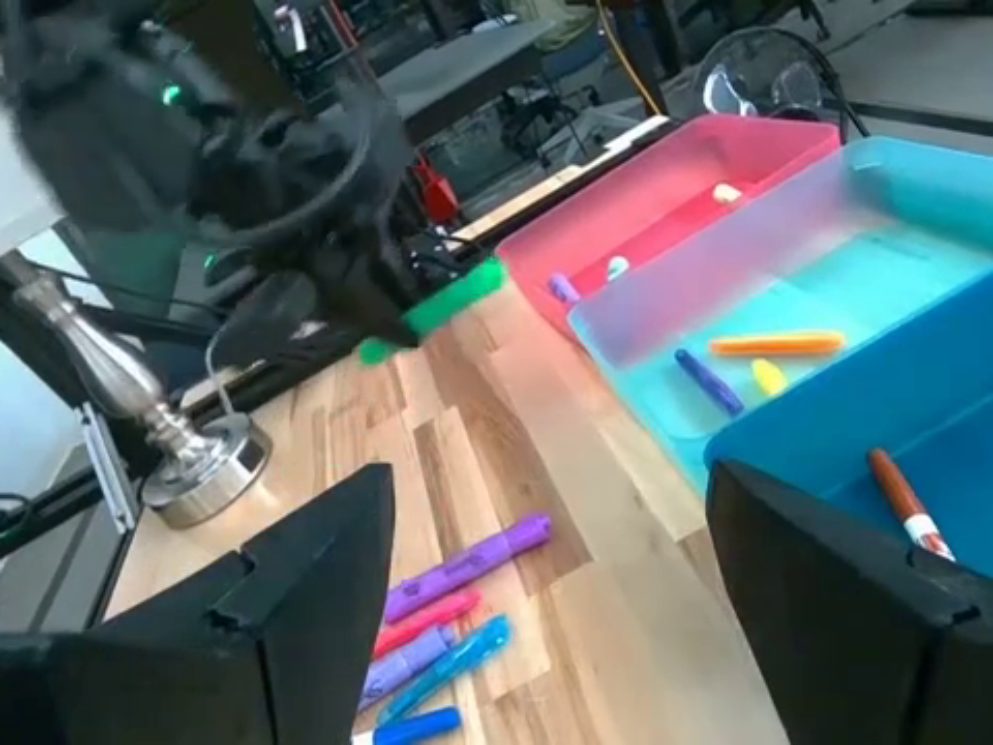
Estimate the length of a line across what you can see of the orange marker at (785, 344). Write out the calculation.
Real span ≈ 8.5 cm
Endpoints: (710, 344), (843, 344)
Span in the image = 843 - 710 = 133 px
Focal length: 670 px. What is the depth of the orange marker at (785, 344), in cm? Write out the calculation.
Depth = focal length * real span / span in the image = 670 * 8.5 / 133 = 42.8 cm
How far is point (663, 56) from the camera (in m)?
3.631
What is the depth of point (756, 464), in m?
0.324
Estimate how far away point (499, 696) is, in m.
0.341
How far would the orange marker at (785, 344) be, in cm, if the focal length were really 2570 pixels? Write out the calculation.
Depth = focal length * real span / span in the image = 2570 * 8.5 / 133 = 164.2 cm
